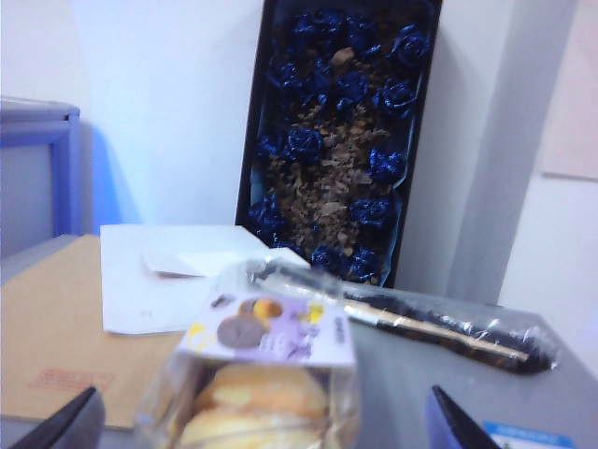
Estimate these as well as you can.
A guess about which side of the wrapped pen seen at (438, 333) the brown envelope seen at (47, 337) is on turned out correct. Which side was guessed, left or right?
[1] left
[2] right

[1] left

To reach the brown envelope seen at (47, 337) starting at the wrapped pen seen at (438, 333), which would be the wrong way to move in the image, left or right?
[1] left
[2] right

[2] right

